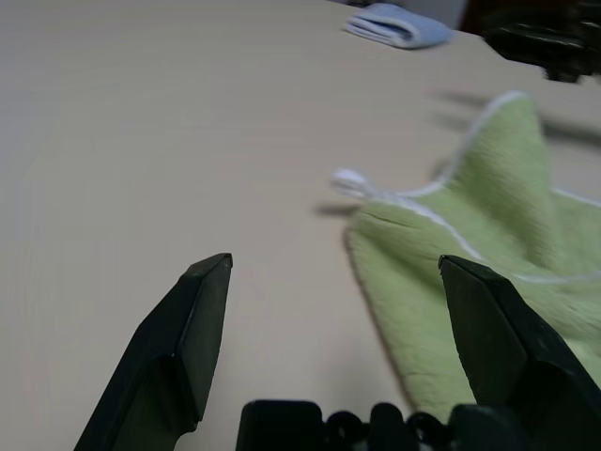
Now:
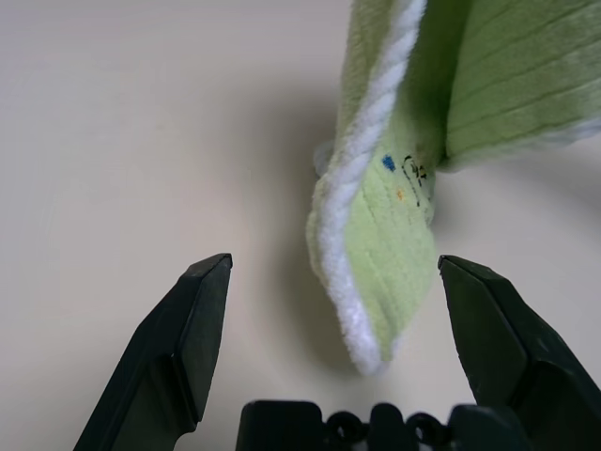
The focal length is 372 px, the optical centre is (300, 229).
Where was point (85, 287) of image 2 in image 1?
[156, 283]
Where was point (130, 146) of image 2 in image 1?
[166, 160]
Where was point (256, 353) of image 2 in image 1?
[317, 319]
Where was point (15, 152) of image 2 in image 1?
[68, 178]
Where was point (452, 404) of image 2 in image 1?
hidden
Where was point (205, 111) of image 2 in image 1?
[225, 122]
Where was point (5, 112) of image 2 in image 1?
[51, 145]
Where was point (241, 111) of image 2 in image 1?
[258, 118]
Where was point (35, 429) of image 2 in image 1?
hidden
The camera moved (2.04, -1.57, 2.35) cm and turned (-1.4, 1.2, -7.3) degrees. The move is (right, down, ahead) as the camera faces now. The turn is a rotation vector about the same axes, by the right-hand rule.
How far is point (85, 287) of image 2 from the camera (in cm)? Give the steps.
Match in image 1: (156, 283)
Lens distortion: small
Corrected for the turn = (156, 283) rotated by (1.4, -1.2, 7.3) degrees = (142, 255)
Disparity in x = 142 − 85 = 57 px
Pixels from centre = 142 − 300 = -158 px
Depth = (focal length × move right − pixels from centre × move ahead) / disparity = (372 × 2.04 − (-158) × 2.35) / 57 = (758.88 − (-371.3)) / 57 = 1130.18 / 57 = 19.8 cm
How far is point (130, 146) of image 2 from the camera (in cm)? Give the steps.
Match in image 1: (166, 160)
Lens distortion: small
Corrected for the turn = (166, 160) rotated by (1.4, -1.2, 7.3) degrees = (167, 133)
Disparity in x = 167 − 130 = 37 px
Pixels from centre = 167 − 300 = -133 px
Depth = (focal length × move right − pixels from centre × move ahead) / disparity = (372 × 2.04 − (-133) × 2.35) / 37 = (758.88 − (-312.55)) / 37 = 1071.43 / 37 = 29.0 cm
